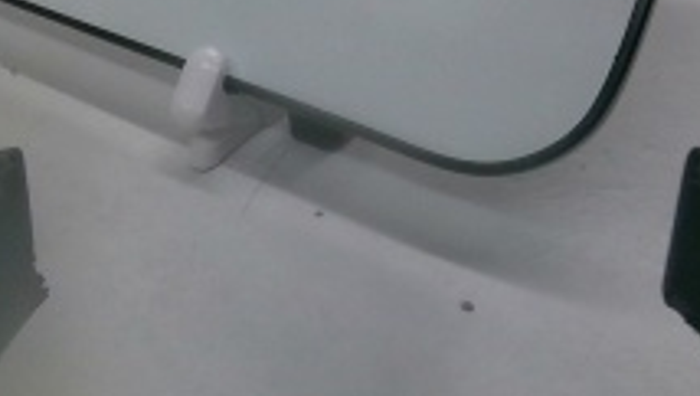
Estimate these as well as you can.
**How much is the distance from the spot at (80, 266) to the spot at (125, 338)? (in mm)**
27 mm

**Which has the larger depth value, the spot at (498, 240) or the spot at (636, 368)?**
the spot at (498, 240)

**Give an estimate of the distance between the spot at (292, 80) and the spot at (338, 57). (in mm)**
14 mm

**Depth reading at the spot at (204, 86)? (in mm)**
191 mm

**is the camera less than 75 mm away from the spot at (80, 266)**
no

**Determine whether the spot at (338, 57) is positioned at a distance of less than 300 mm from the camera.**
yes

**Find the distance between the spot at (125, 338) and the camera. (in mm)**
167 mm

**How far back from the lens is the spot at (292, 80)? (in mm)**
188 mm

